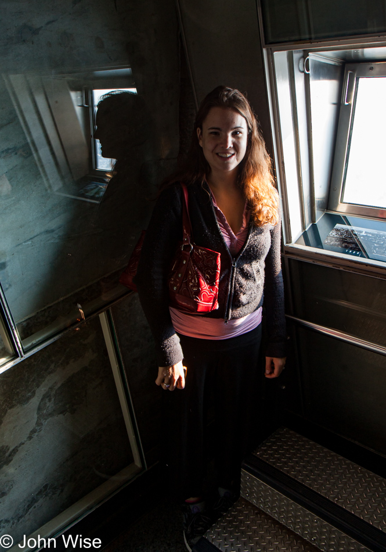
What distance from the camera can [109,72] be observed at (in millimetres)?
1810

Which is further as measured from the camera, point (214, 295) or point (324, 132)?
point (324, 132)

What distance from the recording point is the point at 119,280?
2.03 metres

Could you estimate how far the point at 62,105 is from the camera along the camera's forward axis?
165 centimetres

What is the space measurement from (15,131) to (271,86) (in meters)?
1.07

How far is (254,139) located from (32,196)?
92 centimetres

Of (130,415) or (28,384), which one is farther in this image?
(130,415)

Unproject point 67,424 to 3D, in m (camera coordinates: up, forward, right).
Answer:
(-0.70, 2.06, -0.59)

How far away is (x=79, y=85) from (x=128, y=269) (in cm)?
78

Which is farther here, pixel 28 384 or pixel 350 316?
pixel 350 316

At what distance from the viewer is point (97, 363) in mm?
2125

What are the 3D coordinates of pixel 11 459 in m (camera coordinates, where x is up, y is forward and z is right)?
(-0.78, 1.85, -0.77)

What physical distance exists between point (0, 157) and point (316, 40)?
4.10 feet

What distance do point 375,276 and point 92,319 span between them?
4.30 ft

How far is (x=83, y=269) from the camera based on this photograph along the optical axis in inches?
73.7

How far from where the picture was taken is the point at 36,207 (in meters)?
1.63

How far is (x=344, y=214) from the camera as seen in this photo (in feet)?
7.92

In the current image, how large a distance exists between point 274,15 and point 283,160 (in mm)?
587

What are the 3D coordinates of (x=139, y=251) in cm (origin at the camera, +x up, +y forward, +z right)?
(11, 197, -24)

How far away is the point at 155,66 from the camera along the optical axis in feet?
6.60

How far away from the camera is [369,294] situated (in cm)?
209
